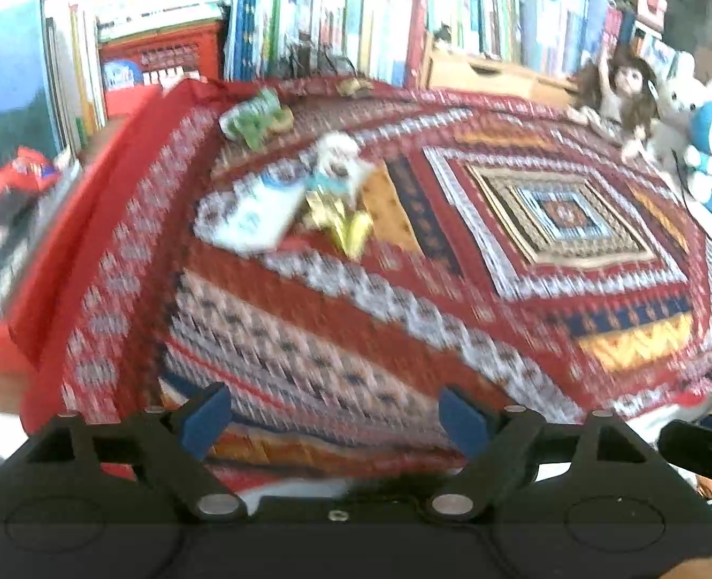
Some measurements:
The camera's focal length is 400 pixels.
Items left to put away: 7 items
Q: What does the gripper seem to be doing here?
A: It seems to be getting ready to pick up or tidy the small items lying on the patterned cloth.
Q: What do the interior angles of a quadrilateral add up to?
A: The interior angles of a quadrilateral add up to 360 degrees.
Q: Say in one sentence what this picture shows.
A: The picture shows a gripper facing a cloth-covered surface with a few small items on it, with books and toys around the edges.
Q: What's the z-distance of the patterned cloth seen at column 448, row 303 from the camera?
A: 12.5 inches
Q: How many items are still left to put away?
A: There are 7 items left to put away.
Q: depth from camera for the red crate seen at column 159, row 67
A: 21.5 inches
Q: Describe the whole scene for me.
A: A black gripper with blue pads is held over a surface covered by a red patterned cloth. A few small items, some of them green, white and gold, lie on the cloth. Books line the back, with a red crate and a wooden drawer box among them, and a doll and soft toys sit at the right.
